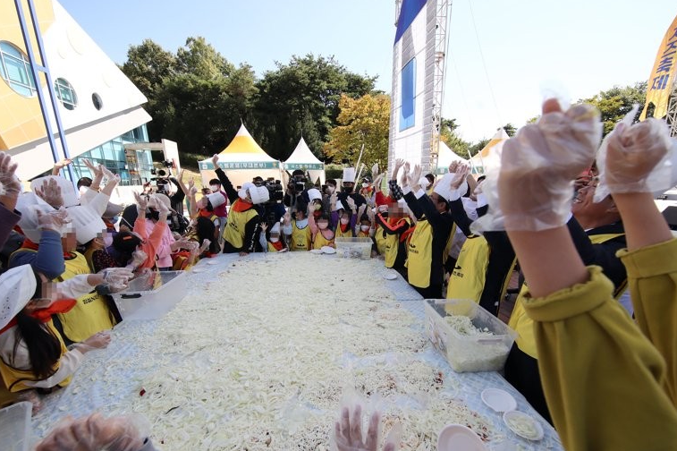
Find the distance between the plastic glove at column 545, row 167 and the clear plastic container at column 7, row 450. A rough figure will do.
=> 51 inches
